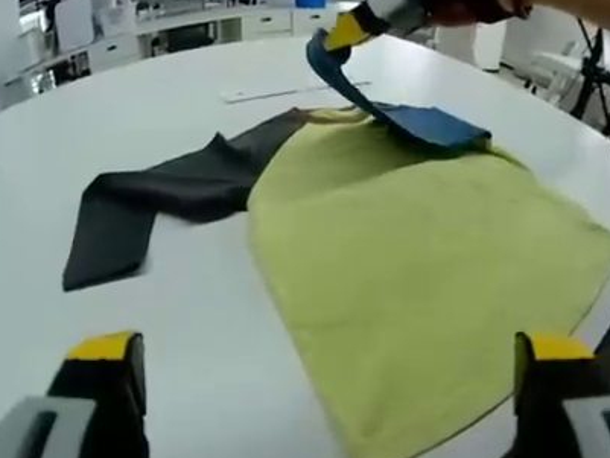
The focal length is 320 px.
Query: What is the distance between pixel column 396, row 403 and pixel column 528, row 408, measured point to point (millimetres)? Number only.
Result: 115
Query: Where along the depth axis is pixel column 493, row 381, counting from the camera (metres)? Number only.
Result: 0.169
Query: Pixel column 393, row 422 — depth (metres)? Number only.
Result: 0.159
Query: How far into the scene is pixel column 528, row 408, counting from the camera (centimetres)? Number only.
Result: 6.6
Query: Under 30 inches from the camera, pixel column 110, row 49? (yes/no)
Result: no
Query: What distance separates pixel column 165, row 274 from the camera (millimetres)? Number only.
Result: 245
